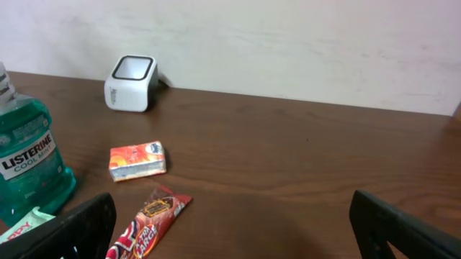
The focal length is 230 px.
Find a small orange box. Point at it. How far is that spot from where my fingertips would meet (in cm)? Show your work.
Where the fingertips would meet: at (227, 214), depth ≈ 9.5 cm
Small orange box: at (137, 160), depth ≈ 32.0 cm
Forward = object depth - fingertip depth = 32.0 - 9.5 = 22.5 cm
Right of the fingertips ≈ -12.4 cm
Down from the fingertips ≈ 1.0 cm
Straight-line distance = sqrt(forward^2 + right^2 + down^2) = sqrt(22.5^2 + (-12.4)^2 + 1.0^2) = 25.7 cm
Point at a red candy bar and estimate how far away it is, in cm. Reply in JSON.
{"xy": [147, 220], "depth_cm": 24.5}
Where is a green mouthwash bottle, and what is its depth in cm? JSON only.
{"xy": [29, 165], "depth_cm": 23.0}
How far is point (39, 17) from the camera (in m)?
0.550
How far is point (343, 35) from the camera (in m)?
0.517
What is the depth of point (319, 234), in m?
0.276
